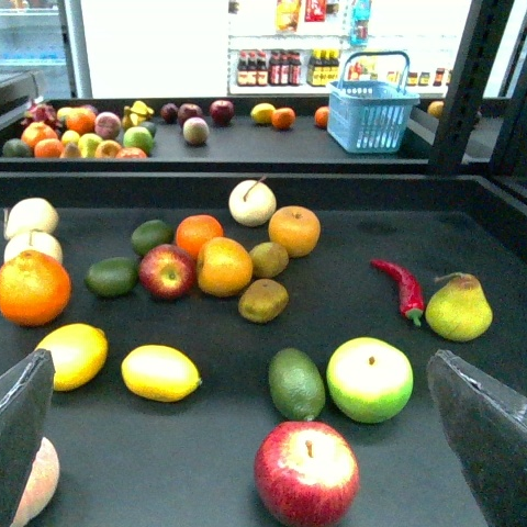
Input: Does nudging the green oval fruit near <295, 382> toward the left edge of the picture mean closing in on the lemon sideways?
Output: yes
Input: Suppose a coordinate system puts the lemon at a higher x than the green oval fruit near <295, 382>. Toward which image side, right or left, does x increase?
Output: left
